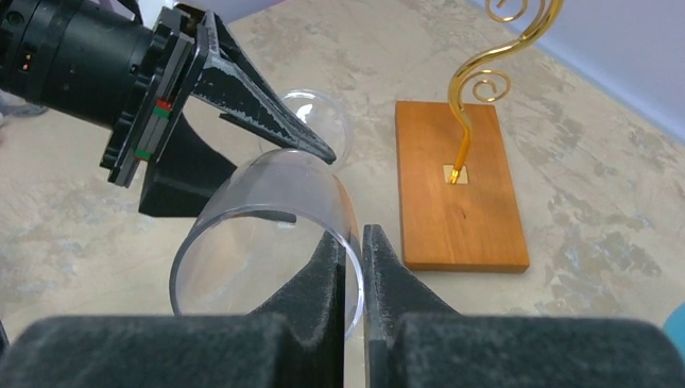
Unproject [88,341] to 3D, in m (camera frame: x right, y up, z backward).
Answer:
(-0.019, -0.011, -0.034)

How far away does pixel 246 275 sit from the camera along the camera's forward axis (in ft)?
0.486

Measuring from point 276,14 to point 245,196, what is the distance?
1.970 feet

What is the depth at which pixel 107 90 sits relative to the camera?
0.214 metres

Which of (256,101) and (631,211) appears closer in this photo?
(256,101)

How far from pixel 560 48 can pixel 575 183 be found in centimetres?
23.8

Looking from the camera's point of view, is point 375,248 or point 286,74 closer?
point 375,248

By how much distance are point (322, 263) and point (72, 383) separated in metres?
0.076

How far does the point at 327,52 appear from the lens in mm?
624

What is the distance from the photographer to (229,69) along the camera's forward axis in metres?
0.205

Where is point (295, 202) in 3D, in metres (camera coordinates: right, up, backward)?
(-0.013, -0.002, -0.130)

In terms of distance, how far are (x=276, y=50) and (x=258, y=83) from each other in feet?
1.300

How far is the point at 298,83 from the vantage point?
58.9 cm

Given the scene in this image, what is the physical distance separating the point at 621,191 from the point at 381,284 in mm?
514

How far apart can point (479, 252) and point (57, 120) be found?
496mm

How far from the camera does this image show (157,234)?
46.5cm

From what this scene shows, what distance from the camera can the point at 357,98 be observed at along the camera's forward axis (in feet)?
1.889

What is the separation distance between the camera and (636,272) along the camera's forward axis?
0.450 m

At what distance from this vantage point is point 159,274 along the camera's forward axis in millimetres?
441

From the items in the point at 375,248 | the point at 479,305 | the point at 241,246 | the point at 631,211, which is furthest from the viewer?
the point at 631,211

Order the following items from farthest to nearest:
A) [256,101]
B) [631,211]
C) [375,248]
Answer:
[631,211], [256,101], [375,248]

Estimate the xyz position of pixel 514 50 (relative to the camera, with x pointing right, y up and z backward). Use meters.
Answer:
(0.132, 0.110, -0.347)

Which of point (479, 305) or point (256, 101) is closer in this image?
point (256, 101)
